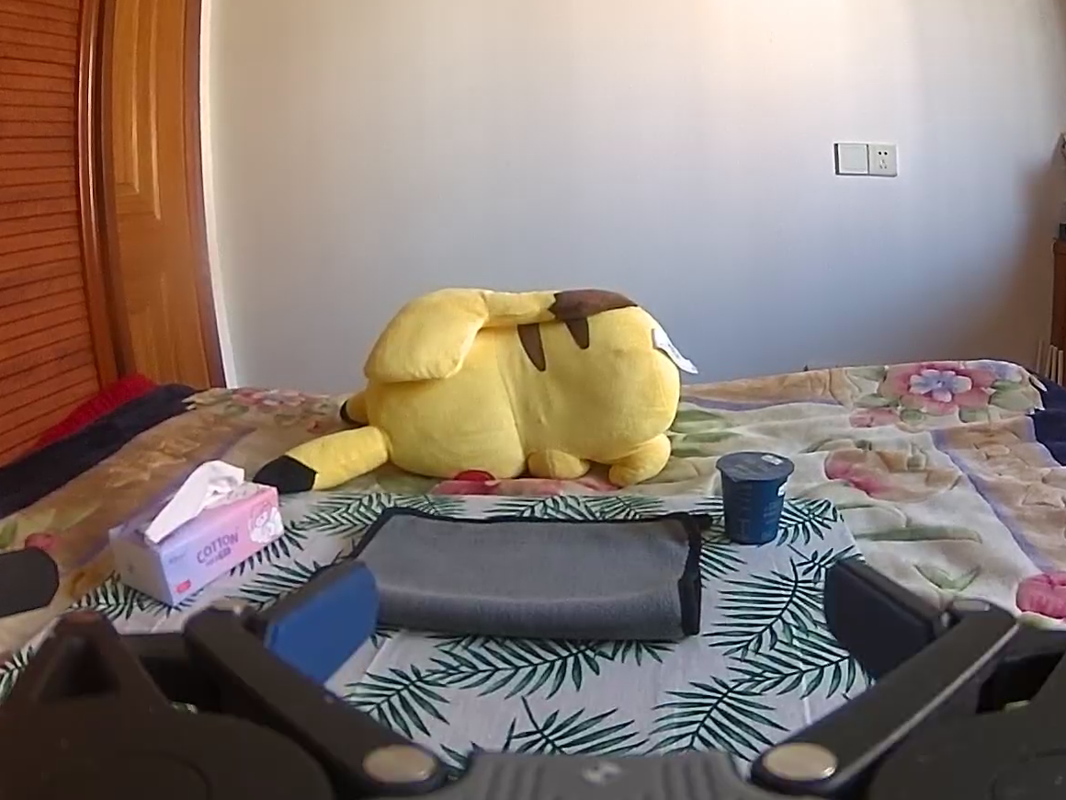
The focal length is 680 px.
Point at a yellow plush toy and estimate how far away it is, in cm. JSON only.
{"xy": [546, 384], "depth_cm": 78.2}
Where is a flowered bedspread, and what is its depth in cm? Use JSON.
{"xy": [924, 454], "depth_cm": 78.4}
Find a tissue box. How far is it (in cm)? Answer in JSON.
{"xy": [220, 538], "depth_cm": 52.3}
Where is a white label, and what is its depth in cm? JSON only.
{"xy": [658, 335], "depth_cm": 79.5}
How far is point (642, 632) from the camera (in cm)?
44.2
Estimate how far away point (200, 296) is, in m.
1.799
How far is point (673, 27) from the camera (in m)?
1.567
